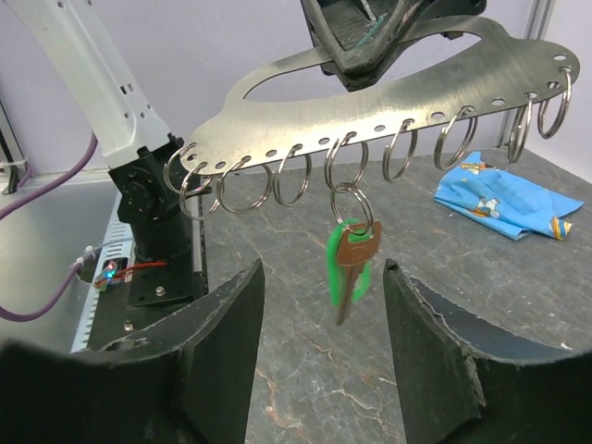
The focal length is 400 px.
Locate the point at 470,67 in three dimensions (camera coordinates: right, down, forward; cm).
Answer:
(6.4, -5.7, 14.3)

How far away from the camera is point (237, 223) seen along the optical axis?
0.611 meters

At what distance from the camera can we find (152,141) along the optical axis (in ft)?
1.454

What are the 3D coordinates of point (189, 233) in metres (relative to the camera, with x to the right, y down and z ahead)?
(-0.148, 0.016, 0.573)

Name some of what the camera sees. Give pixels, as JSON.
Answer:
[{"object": "keyring", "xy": [419, 92]}]

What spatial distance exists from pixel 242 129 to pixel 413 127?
68 millimetres

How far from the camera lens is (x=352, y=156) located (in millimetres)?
801

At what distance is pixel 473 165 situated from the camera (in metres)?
0.754

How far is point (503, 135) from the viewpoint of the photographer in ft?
3.047

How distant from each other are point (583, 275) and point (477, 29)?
0.465 m

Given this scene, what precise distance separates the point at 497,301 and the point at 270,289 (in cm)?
26.8

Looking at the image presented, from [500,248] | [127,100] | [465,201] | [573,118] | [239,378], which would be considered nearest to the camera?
[239,378]

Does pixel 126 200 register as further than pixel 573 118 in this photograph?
No

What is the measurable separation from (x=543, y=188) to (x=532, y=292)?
0.310 metres

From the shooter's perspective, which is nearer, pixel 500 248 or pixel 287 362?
pixel 287 362

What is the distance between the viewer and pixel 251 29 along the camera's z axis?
70.6 cm

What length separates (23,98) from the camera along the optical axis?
68.1 centimetres

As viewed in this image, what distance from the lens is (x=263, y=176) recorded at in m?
0.745
